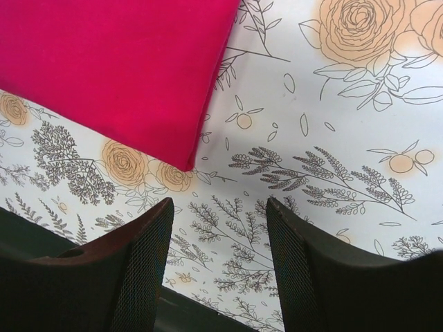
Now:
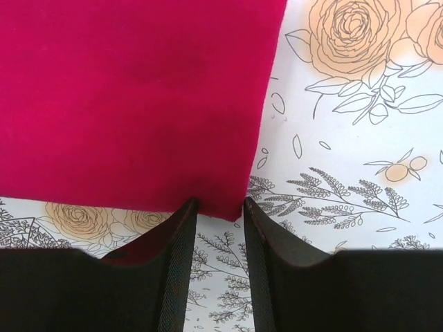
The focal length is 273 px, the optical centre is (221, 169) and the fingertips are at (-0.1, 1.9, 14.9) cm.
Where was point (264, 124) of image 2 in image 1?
[275, 100]
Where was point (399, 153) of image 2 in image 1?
[404, 144]
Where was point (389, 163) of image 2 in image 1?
[393, 153]
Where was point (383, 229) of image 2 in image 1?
[386, 223]
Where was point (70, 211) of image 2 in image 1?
[118, 159]
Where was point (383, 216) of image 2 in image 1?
[386, 209]
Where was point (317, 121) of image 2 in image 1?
[323, 102]
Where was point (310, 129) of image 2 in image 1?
[316, 110]
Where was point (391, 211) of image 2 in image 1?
[395, 205]
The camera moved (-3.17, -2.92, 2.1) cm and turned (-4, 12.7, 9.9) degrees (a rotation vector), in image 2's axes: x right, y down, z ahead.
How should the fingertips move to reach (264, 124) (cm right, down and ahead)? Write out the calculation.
Same point in image 1: (275, 100)
Lens distortion: small
With the camera's turn undone = (275, 100) rotated by (4, -12.7, -9.9) degrees = (200, 77)
Parallax in x = 200 − 264 = -64 px
Pixels from centre = 200 − 221 = -21 px
Depth = (focal length × move right − pixels from centre × move ahead) ÷ parallax = (273 × (-3.17) − (-21) × 2.1) ÷ (-64) = (-865.41 − (-44.1)) ÷ (-64) = -821.31 ÷ (-64) = 12.8 cm
Right of the camera = (x − centre x) × depth ÷ focal length = (264 − 221) × 12.8 ÷ 273 = 2.0 cm
Down from the camera = (y − centre y) × depth ÷ focal length = (124 − 169) × 12.8 ÷ 273 = -2.1 cm
Offset = (right, down, depth) − fingertips = (2.0, -2.1, 12.8) − (-0.1, 1.9, 14.9) = (2.1, -4.0, -2.1) cm
Would the fingertips close on that exact spot? no
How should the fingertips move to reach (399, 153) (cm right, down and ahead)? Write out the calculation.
Same point in image 1: (404, 144)
Lens distortion: small
With the camera's turn undone = (404, 144) rotated by (4, -12.7, -9.9) degrees = (321, 105)
Parallax in x = 321 − 399 = -78 px
Pixels from centre = 321 − 221 = 100 px
Depth = (focal length × move right − pixels from centre × move ahead) ÷ parallax = (273 × (-3.17) − 100 × 2.1) ÷ (-78) = (-865.41 − 210) ÷ (-78) = -1075.41 ÷ (-78) = 13.8 cm
Right of the camera = (x − centre x) × depth ÷ focal length = (399 − 221) × 13.8 ÷ 273 = 9.0 cm
Down from the camera = (y − centre y) × depth ÷ focal length = (153 − 169) × 13.8 ÷ 273 = -0.8 cm
Offset = (right, down, depth) − fingertips = (9.0, -0.8, 13.8) − (-0.1, 1.9, 14.9) = (9.1, -2.7, -1.1) cm
Would the fingertips close on that exact spot? no
